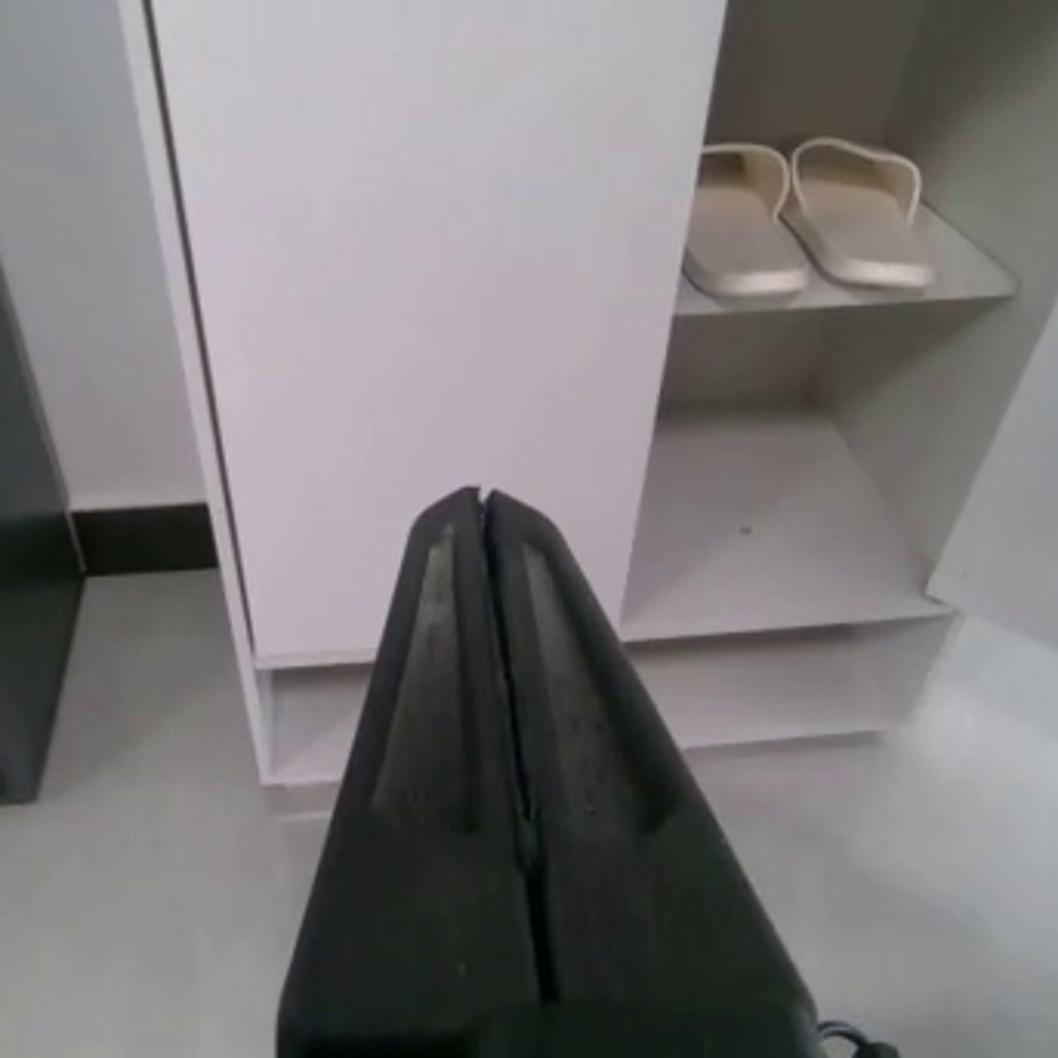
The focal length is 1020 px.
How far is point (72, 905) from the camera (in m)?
0.707
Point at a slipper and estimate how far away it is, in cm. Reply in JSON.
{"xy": [852, 183], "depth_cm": 66.5}
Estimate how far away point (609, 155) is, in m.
0.463
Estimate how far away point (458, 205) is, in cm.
47.1
